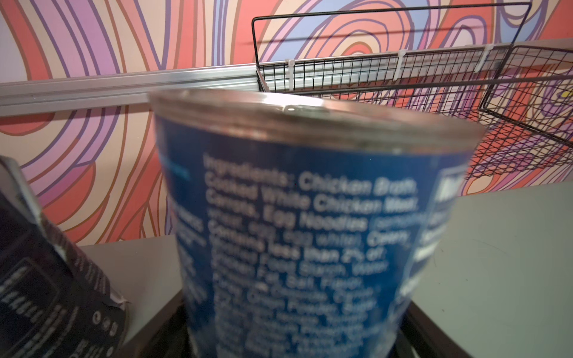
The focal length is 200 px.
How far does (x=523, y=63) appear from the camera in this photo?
291 mm

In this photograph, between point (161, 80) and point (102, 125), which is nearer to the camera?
point (161, 80)

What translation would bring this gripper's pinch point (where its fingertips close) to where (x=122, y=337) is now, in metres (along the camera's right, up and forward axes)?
(-0.095, -0.037, 0.021)

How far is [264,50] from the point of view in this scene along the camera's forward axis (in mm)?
281

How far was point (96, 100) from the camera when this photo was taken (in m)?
0.245

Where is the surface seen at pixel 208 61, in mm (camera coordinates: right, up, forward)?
(-110, 146, 274)

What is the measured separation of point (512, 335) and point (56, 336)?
22.1cm

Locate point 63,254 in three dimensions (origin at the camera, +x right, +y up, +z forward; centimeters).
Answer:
(-10.3, -3.3, 9.1)

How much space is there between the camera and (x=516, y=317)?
0.115 metres

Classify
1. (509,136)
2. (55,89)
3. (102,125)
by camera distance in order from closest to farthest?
(55,89), (102,125), (509,136)

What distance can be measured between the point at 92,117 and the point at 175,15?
175 mm

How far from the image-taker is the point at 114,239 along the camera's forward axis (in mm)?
383

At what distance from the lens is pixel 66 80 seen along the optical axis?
234 mm

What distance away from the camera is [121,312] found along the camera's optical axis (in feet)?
0.391

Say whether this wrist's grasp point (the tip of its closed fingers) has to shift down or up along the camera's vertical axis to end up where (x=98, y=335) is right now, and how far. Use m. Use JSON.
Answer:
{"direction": "down", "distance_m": 0.025}

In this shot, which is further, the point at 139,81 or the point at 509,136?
the point at 509,136

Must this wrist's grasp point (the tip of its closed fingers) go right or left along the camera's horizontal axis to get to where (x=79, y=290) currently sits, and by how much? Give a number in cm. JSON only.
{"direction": "left", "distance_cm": 10.0}

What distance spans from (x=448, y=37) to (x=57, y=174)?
639mm

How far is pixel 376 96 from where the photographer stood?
13.19 inches

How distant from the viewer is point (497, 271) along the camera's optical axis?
0.447ft

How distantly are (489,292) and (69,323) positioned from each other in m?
0.228

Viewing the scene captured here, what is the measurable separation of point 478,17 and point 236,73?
0.378m

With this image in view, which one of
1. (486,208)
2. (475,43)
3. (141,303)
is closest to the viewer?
(141,303)

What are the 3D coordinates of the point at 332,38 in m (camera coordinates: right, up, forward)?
(0.063, 0.186, 0.290)

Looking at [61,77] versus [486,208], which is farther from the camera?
[61,77]

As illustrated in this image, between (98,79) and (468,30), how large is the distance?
20.74 inches

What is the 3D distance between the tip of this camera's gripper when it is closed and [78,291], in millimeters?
100
